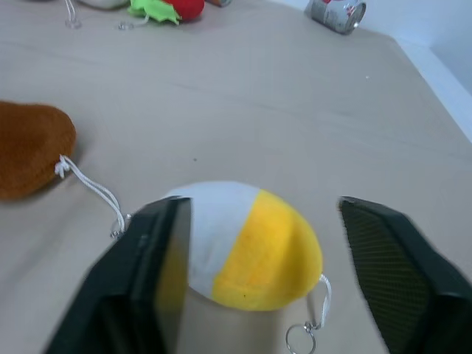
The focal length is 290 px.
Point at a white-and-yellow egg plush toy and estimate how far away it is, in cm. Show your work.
Location: (243, 251)
Endpoints: (230, 182), (267, 310)
Span in pixels = √((267 − 230)² + (310 − 182)²) = 133 px
Actual span ≈ 6.4 cm
Distance from the camera = focal length × actual span / span in pixels = 290 × 6.4 / 133 = 14.0 cm
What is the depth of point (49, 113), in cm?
18.0
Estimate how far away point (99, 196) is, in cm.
18.4
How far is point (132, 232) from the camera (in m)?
0.068
